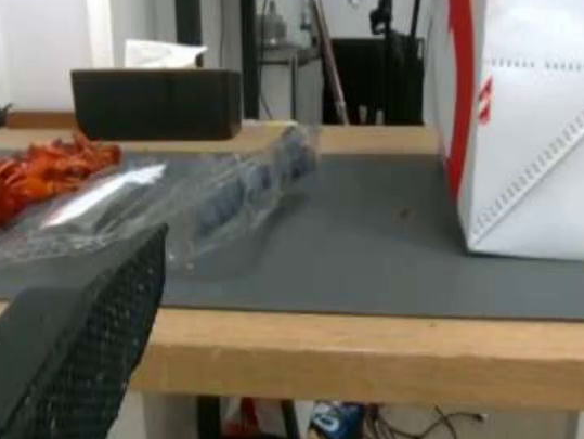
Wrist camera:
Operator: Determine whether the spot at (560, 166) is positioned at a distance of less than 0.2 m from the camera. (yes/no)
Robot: no
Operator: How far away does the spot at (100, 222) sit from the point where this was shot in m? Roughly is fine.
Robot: 0.37 m
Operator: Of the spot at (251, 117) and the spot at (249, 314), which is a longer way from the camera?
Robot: the spot at (251, 117)
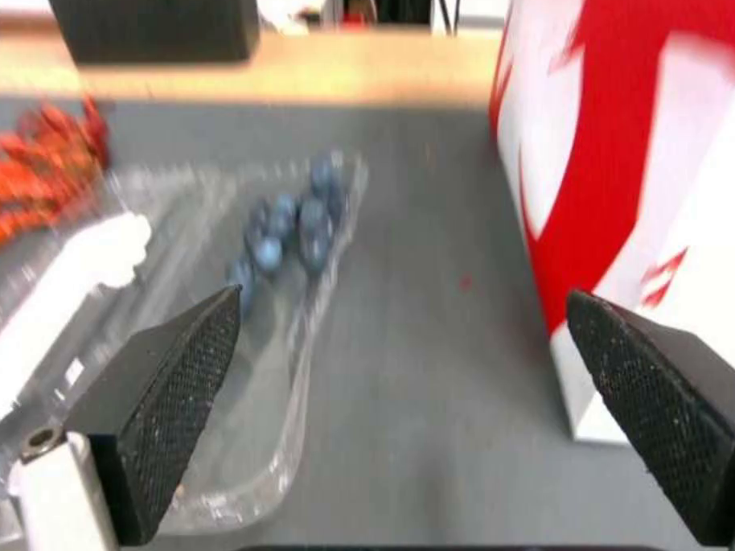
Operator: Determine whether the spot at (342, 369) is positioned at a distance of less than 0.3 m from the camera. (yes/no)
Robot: yes
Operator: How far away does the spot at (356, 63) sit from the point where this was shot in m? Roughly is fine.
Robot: 0.54 m
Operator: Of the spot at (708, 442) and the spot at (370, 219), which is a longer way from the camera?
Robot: the spot at (370, 219)
